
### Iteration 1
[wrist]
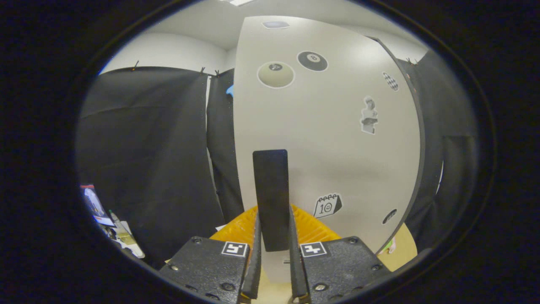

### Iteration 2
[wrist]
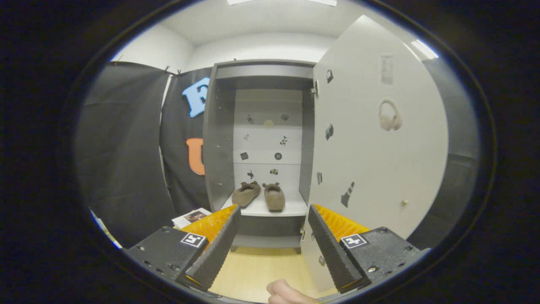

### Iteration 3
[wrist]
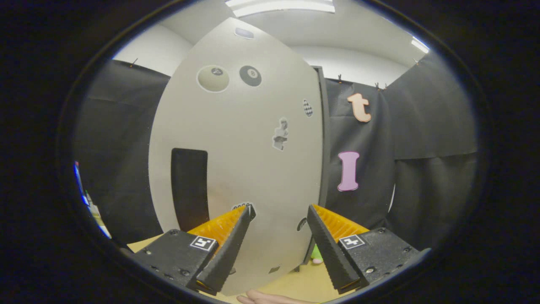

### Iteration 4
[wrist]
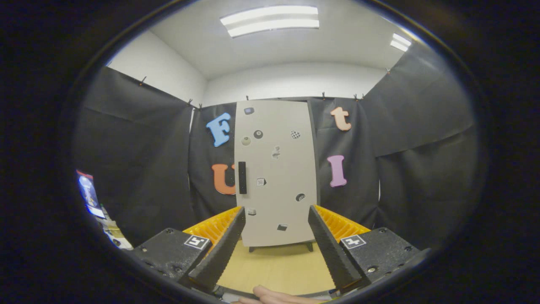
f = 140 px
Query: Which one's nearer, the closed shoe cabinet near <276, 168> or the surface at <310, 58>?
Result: the closed shoe cabinet near <276, 168>
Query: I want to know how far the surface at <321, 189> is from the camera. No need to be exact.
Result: 125 cm
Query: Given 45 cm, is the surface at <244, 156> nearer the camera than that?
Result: no
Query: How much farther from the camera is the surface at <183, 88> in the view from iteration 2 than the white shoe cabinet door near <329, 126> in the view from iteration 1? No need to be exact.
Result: 71 cm
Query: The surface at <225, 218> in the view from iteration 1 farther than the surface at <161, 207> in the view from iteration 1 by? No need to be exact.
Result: 46 cm
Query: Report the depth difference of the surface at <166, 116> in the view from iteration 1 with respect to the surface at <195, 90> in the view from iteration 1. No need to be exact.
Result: -19 cm
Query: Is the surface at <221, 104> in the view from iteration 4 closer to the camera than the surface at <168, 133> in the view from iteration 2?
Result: no
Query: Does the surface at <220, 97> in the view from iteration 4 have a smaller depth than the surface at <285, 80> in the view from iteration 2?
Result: no
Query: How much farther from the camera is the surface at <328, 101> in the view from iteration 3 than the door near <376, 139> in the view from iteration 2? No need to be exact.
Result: 85 cm
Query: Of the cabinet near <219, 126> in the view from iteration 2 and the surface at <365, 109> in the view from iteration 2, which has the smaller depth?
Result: the surface at <365, 109> in the view from iteration 2
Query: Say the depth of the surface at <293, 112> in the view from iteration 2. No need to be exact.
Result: 67 cm
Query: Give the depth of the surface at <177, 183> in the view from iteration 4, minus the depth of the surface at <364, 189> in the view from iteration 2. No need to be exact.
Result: 94 cm
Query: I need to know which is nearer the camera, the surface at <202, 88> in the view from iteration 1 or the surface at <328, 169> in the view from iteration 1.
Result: the surface at <328, 169> in the view from iteration 1
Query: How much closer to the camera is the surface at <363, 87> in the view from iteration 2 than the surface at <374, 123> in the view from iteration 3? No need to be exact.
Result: 74 cm
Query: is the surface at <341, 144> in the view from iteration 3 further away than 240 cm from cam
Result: no
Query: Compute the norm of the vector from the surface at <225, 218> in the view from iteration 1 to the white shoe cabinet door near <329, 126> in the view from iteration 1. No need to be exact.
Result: 132 cm
